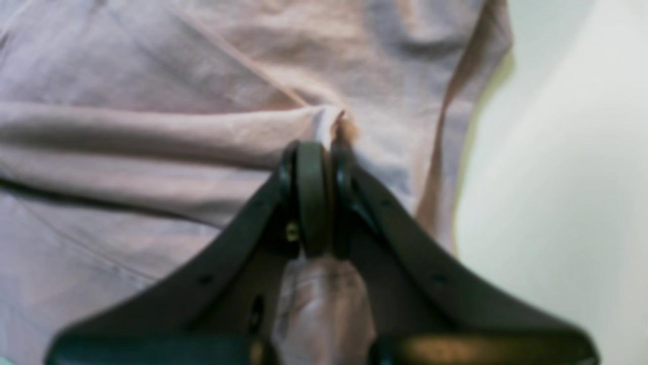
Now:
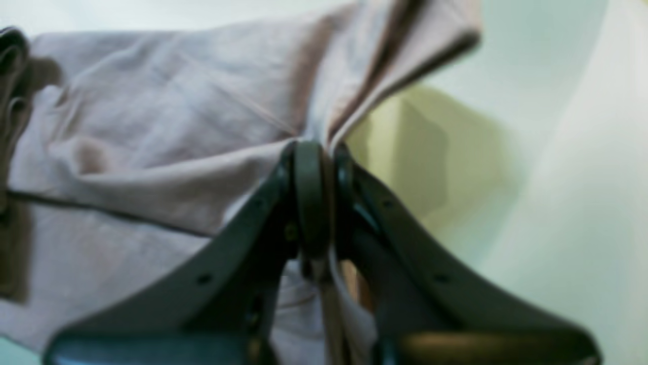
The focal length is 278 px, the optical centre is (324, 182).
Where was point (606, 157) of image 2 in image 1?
[609, 116]
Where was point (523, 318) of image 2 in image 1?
on the gripper
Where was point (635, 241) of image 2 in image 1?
[627, 223]
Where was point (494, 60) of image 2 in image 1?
out of view
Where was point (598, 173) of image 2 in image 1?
[596, 136]
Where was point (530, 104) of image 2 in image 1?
[522, 38]
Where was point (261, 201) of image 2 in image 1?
on the gripper
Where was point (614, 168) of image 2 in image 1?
[617, 130]
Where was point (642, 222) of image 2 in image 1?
[640, 200]
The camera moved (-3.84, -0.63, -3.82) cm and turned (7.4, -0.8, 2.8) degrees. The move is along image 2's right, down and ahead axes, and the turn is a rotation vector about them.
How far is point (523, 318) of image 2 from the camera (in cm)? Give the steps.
Same point in image 1: it moves with the camera, so can't triangulate
Estimated depth ≈ 4.7 cm
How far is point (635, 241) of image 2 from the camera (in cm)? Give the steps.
Same point in image 1: (627, 223)
Lens distortion: too large to triangulate
Estimated depth ≈ 17.0 cm
